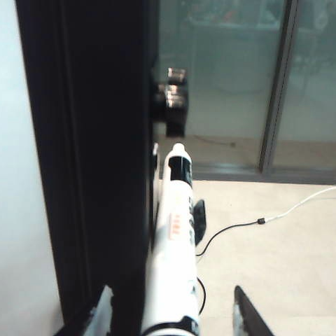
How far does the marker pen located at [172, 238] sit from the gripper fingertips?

18 millimetres

